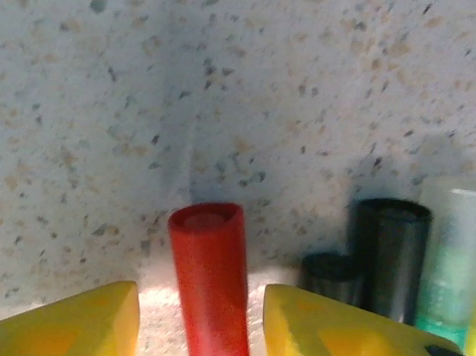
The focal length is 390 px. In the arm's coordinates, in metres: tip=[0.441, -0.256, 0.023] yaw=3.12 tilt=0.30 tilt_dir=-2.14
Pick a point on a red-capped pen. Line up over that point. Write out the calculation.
Red-capped pen: at (207, 312)
Spot straight below the gripper: (200, 303)
Gap right in the image ≈ 0.001 m
Gap up in the image ≈ 0.001 m
Image right, in the arm's axes = (cos(yaw), sin(yaw)) = (cos(3.12), sin(3.12)) = (-1.000, 0.022)
Image up, in the arm's axes = (-sin(yaw), cos(yaw)) = (-0.022, -1.000)
Move = gap right × image right + gap up × image up = 0.001 × (-1.000, 0.022) + 0.001 × (-0.022, -1.000) = (-0.001, -0.001) m
Target = tip + move = (0.441, -0.256) + (-0.001, -0.001) = (0.440, -0.257) m
Length of the move = √((-0.001)² + (-0.001)²) = 0.001 m
Lined up already (within 0.02 m)? 0.001 < 0.02, so yes
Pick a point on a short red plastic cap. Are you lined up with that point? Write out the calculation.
Short red plastic cap: at (207, 292)
Spot straight below the gripper: (200, 303)
Gap right in the image ≈ 0.001 m
Gap up in the image ≈ 0.006 m
Image right, in the arm's axes = (cos(yaw), sin(yaw)) = (cos(3.12), sin(3.12)) = (-1.000, 0.022)
Image up, in the arm's axes = (-sin(yaw), cos(yaw)) = (-0.022, -1.000)
Move = gap right × image right + gap up × image up = 0.001 × (-1.000, 0.022) + 0.006 × (-0.022, -1.000) = (-0.001, -0.006) m
Target = tip + move = (0.441, -0.256) + (-0.001, -0.006) = (0.440, -0.262) m
Length of the move = √((-0.001)² + (-0.006)²) = 0.006 m
Lined up (within 0.02 m)? 0.006 < 0.02, so yes
